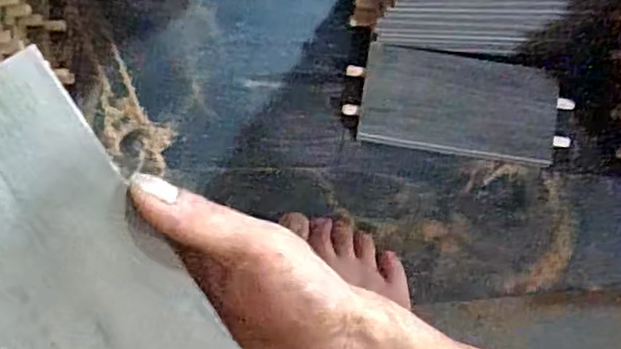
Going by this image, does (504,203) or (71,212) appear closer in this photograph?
(71,212)

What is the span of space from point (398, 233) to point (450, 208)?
47 millimetres

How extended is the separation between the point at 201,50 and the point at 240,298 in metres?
0.312

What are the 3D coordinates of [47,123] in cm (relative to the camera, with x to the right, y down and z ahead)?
(-10.0, -1.9, 24.3)

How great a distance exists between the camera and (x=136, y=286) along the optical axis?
0.249 meters

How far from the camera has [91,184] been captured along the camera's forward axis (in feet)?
0.814

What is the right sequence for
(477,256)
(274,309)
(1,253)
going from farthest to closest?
(477,256) → (274,309) → (1,253)

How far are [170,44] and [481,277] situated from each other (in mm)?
314

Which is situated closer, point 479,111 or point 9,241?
point 9,241

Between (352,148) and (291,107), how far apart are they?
0.059 m

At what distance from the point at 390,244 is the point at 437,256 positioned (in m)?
0.038

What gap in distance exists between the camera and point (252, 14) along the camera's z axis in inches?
21.32

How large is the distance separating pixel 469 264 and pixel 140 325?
12.87 inches

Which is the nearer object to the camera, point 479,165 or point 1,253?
point 1,253

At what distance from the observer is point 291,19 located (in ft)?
1.764

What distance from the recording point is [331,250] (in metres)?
0.477

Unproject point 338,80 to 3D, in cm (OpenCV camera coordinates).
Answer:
(2.1, -7.3, 52.7)

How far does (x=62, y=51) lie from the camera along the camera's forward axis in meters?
0.517

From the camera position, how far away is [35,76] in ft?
0.793

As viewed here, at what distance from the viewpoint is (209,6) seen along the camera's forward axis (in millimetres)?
544

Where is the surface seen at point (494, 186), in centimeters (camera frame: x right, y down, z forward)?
(14.8, 1.2, 52.4)

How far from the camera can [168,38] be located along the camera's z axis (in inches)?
21.14

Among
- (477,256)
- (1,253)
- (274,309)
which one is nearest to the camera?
(1,253)
